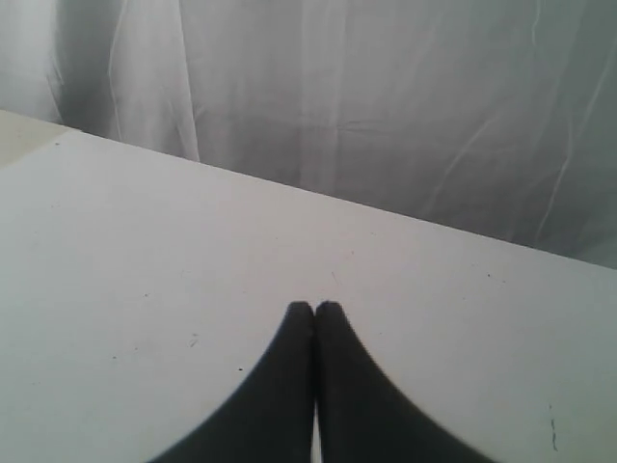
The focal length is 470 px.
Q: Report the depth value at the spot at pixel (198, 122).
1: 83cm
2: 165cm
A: 1
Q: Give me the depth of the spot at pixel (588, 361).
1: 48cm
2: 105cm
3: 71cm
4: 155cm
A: 1
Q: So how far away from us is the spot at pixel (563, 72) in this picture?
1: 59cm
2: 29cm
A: 1
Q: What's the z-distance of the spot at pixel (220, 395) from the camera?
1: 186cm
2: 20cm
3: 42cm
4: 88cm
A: 3
